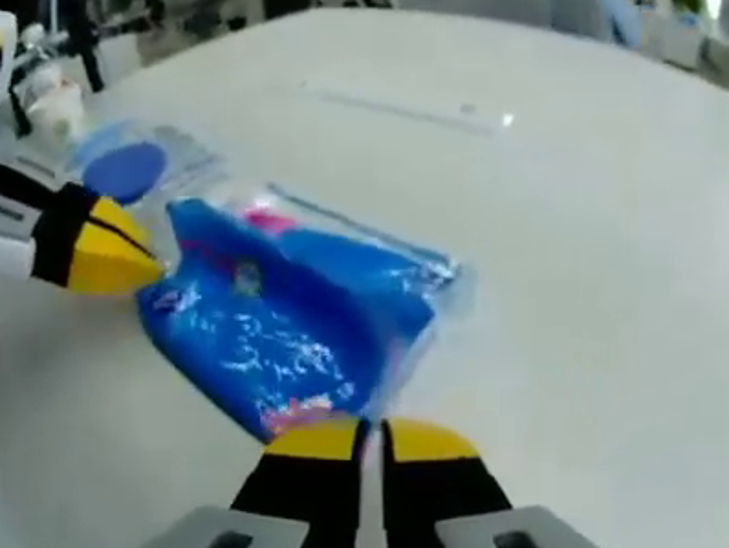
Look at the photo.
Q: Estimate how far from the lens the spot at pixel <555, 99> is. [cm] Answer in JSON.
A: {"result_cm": 34.8}
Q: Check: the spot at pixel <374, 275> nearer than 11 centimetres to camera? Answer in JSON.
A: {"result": false}
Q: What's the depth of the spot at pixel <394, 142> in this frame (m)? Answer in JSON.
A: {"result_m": 0.290}
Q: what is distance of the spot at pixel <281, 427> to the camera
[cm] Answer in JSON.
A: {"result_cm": 13.5}
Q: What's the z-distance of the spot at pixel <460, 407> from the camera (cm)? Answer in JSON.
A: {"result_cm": 14.2}
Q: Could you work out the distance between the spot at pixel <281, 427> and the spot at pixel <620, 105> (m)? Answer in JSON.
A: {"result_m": 0.456}
